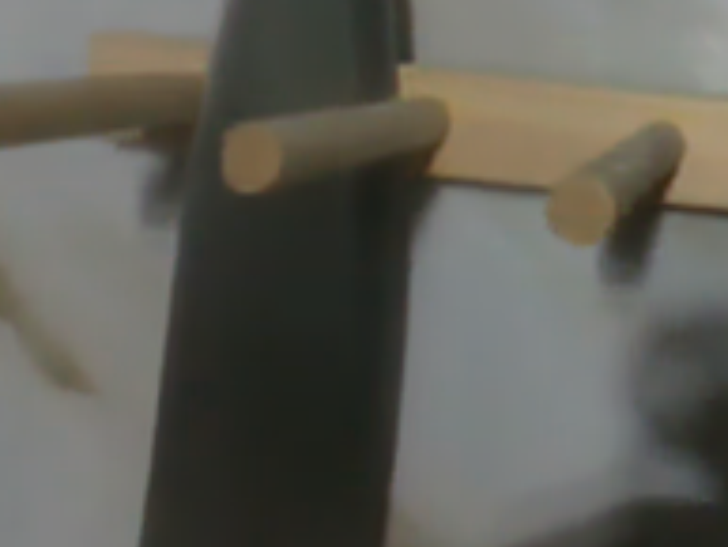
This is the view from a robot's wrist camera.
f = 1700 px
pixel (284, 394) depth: 29.9 cm
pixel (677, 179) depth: 29.5 cm
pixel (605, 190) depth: 20.5 cm
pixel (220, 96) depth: 28.9 cm
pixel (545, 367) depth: 32.4 cm
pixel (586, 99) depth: 29.8 cm
